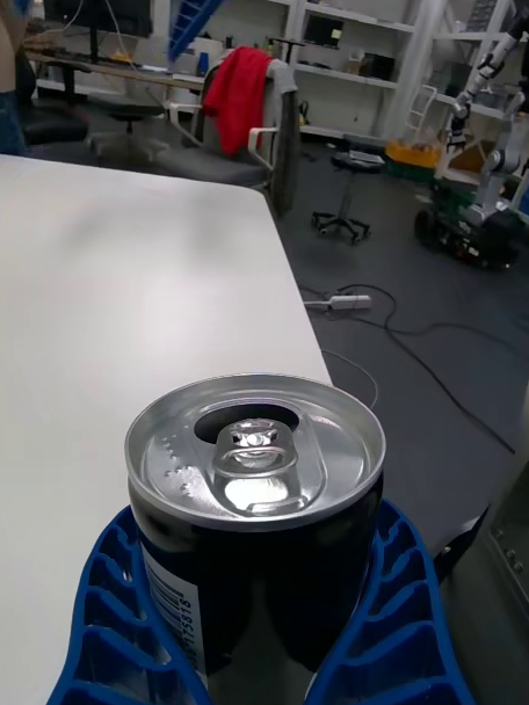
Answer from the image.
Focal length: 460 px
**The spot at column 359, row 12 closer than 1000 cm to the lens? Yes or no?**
yes

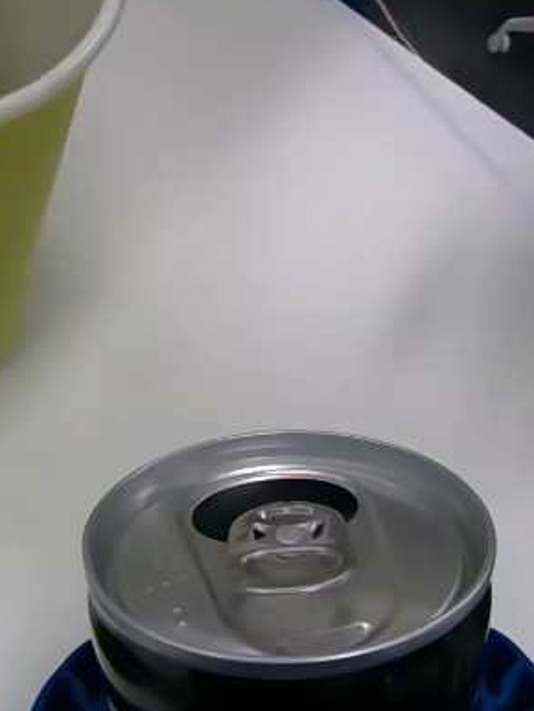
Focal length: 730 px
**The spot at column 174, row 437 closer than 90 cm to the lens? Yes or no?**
yes

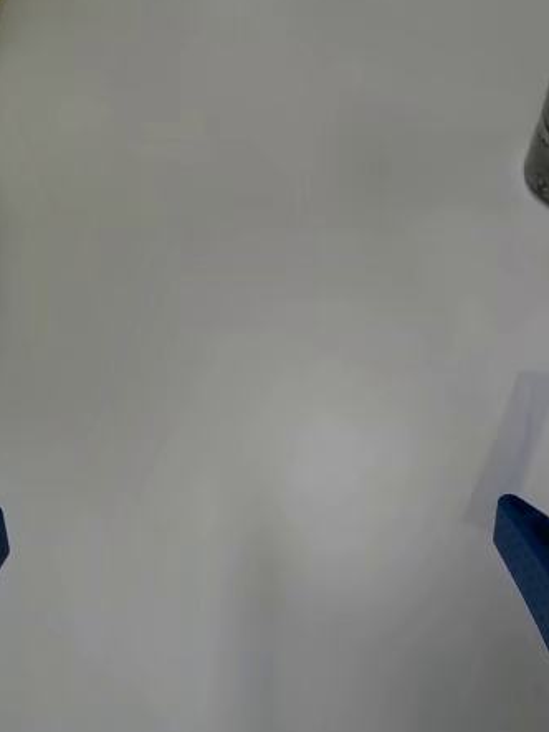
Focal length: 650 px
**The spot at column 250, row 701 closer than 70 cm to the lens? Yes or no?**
yes

